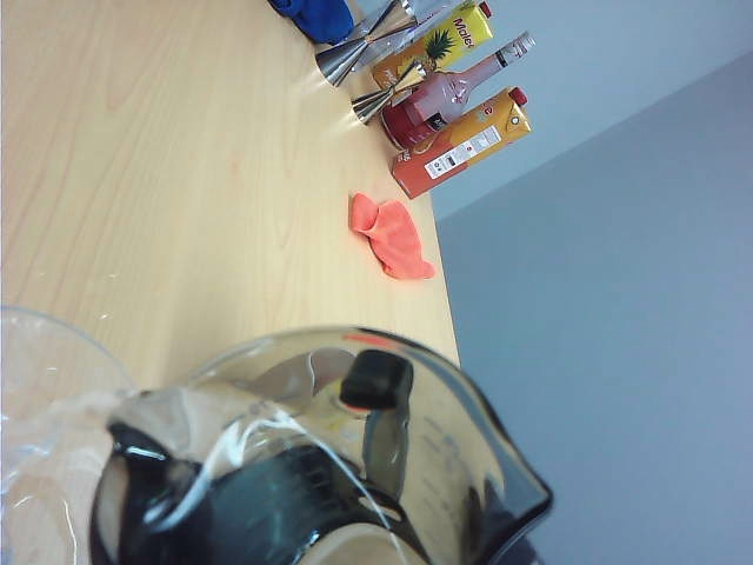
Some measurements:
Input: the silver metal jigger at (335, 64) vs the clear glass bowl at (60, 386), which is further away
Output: silver metal jigger
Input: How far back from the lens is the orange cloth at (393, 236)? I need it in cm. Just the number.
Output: 76.3
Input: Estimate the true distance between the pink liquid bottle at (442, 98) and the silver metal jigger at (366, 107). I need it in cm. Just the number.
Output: 14.2
